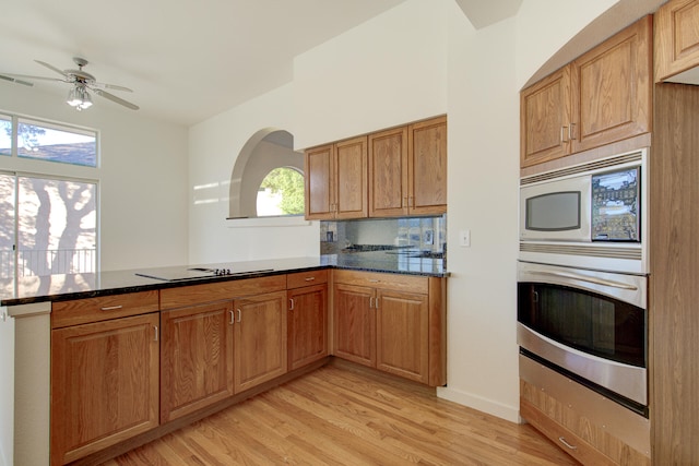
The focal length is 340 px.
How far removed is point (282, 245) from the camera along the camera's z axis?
165 inches

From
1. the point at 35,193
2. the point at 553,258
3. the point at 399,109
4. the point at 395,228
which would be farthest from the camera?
the point at 35,193

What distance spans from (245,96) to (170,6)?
1829 millimetres

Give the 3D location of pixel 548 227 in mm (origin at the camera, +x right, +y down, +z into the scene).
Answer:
(1088, -30, 1843)

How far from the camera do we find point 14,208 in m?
4.19

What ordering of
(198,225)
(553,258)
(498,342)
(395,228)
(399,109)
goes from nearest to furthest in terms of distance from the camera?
1. (553,258)
2. (498,342)
3. (399,109)
4. (395,228)
5. (198,225)

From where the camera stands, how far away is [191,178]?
18.9 ft

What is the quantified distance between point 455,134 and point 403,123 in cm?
49

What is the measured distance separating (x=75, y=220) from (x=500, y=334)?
5.49 meters

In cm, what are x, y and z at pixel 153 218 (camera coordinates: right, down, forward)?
(-314, -23, 540)

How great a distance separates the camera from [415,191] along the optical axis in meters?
2.66

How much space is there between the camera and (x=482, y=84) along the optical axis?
225cm

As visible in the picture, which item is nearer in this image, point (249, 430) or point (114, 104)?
point (249, 430)

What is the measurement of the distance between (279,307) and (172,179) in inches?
163

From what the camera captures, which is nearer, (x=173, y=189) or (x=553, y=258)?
(x=553, y=258)

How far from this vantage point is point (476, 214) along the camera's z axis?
90.2 inches

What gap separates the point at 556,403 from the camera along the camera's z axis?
1.80 metres

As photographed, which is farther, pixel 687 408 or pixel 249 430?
pixel 249 430

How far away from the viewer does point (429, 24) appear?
8.46ft

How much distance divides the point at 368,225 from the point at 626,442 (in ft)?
8.73

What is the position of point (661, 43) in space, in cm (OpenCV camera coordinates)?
(123, -75, 133)

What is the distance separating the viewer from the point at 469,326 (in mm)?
2324

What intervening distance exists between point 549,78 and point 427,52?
102cm
